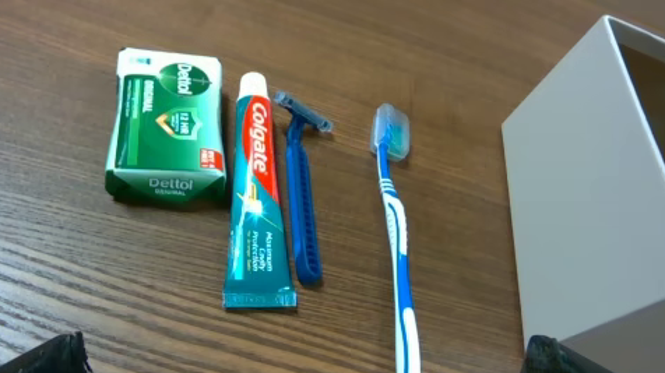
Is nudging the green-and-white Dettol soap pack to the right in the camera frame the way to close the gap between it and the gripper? yes
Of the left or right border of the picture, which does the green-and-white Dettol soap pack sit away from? right
